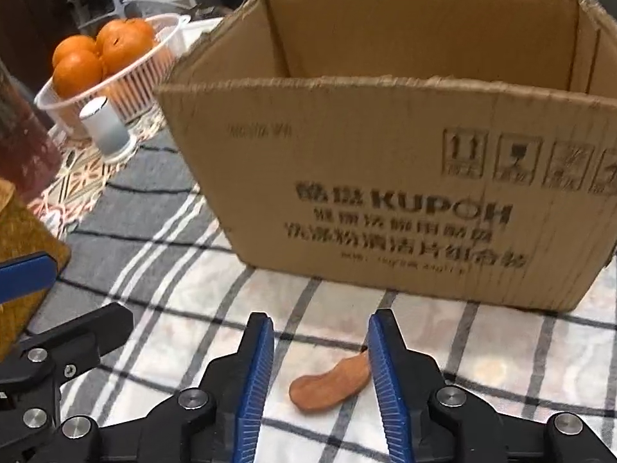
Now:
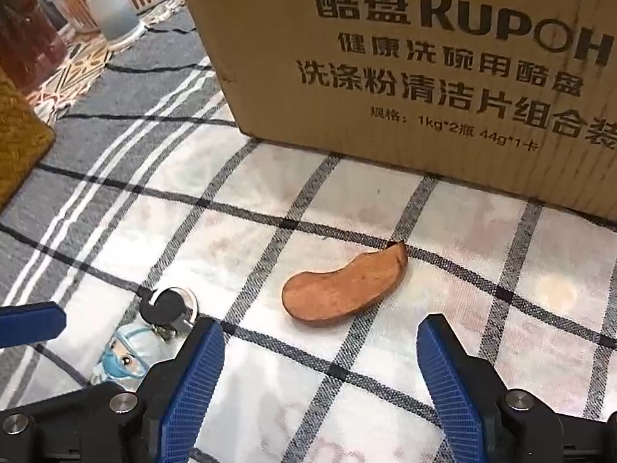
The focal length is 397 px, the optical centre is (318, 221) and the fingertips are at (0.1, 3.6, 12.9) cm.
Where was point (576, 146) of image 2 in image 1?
[494, 269]
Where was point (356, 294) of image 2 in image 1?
[341, 388]
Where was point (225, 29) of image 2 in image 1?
[226, 199]
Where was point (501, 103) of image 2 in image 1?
[435, 249]
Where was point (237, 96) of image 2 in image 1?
[237, 240]
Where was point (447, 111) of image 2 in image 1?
[397, 254]
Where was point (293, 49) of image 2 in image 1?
[280, 216]
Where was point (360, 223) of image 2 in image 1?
[340, 333]
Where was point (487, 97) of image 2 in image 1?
[424, 246]
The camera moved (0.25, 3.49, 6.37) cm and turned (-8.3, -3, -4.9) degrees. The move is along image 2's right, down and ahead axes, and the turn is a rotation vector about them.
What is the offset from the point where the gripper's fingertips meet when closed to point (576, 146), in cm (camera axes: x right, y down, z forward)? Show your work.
Match in image 1: (494, 269)
Lens distortion: too large to triangulate
Depth ~ 12.8 cm
Right of the camera ~ 10.0 cm
Down from the camera ~ -2.9 cm
Offset = (right, down, depth) - fingertips = (10.0, -2.9, 12.8) - (0.1, 3.6, 12.9) = (9.9, -6.5, -0.1) cm
Between the fingers? no
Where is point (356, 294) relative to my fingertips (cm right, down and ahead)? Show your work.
Match in image 1: (341, 388)
Lens distortion: too large to triangulate
Depth ~ 15.3 cm
Right of the camera = (x - centre x) * depth / focal length = (356 - 318) * 15.3 / 397 = 1.5 cm
Down from the camera = (y - centre y) * depth / focal length = (294 - 221) * 15.3 / 397 = 2.8 cm
Offset = (right, down, depth) - fingertips = (1.5, 2.8, 15.3) - (0.1, 3.6, 12.9) = (1.4, -0.8, 2.4) cm
Between the fingers? no
